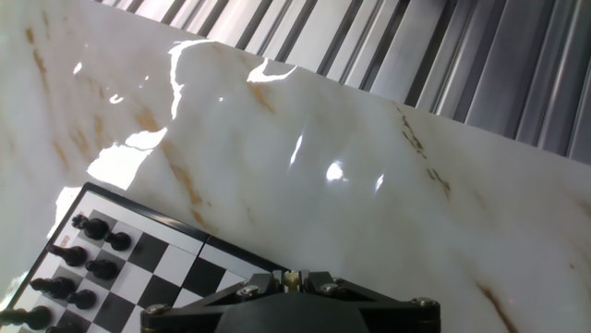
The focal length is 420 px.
<question>How much depth separates the spot at (x=480, y=162) from the spot at (x=61, y=22)?
(A) 0.365 metres
(B) 0.178 metres
(C) 0.087 metres</question>
<answer>(C) 0.087 metres</answer>
<question>Camera-wise, the spot at (x=362, y=175) or the spot at (x=166, y=47), which is closer?
(A) the spot at (x=166, y=47)
(B) the spot at (x=362, y=175)</question>
<answer>(B) the spot at (x=362, y=175)</answer>
<question>How far do you reckon the spot at (x=166, y=47) is from the spot at (x=362, y=175)?
(A) 0.320 metres
(B) 0.480 metres
(C) 0.213 metres</question>
<answer>(C) 0.213 metres</answer>
<question>What's the camera depth reading for the spot at (x=101, y=127)?
(A) 0.183 metres
(B) 0.356 metres</question>
<answer>(B) 0.356 metres</answer>
